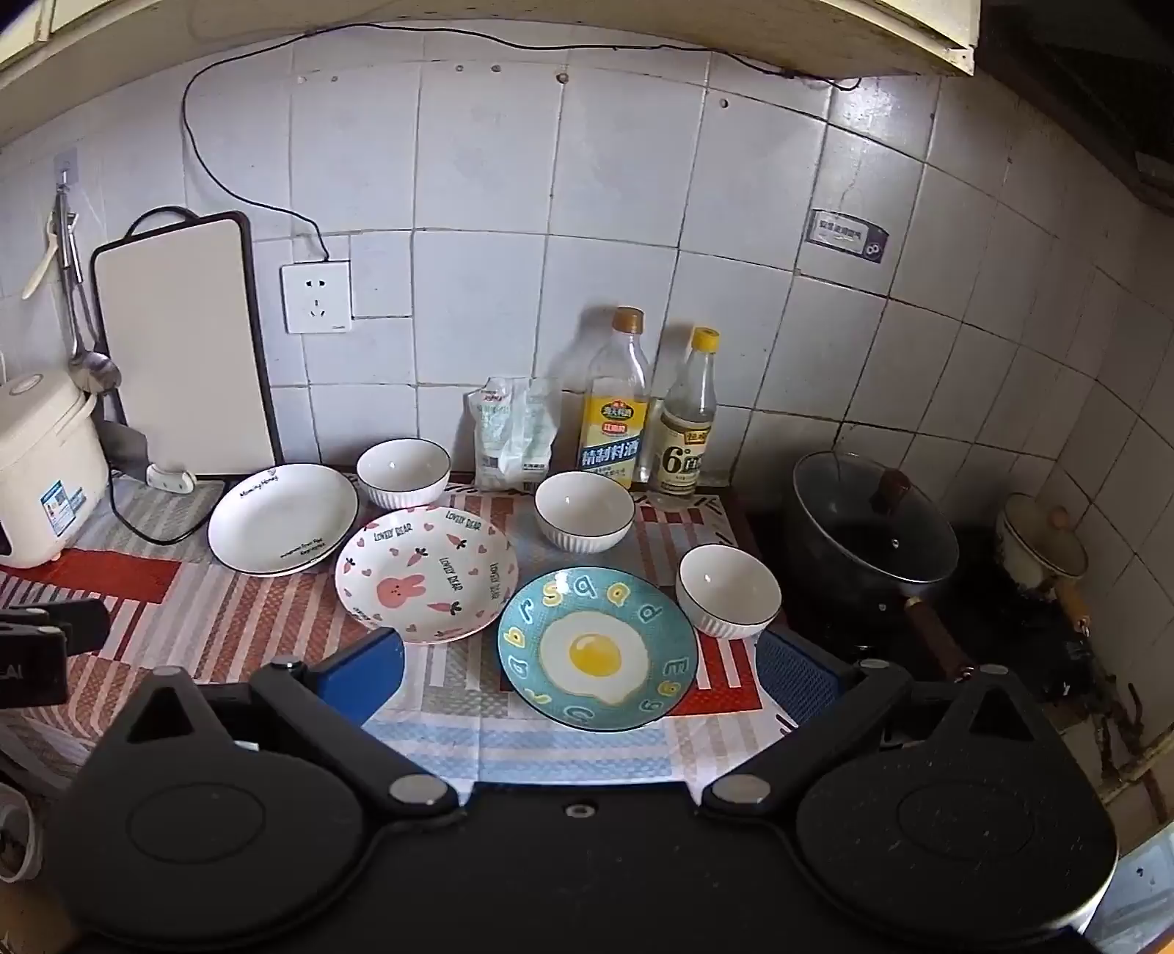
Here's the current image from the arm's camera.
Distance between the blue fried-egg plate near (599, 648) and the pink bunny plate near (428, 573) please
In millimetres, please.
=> 208 mm
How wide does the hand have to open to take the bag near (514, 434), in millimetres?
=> 106 mm
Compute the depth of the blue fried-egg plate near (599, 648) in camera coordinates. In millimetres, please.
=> 540 mm
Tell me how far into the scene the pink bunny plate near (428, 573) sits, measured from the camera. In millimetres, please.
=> 594 mm
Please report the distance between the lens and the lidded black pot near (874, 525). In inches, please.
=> 24.2 in
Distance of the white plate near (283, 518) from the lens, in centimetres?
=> 63.1 cm
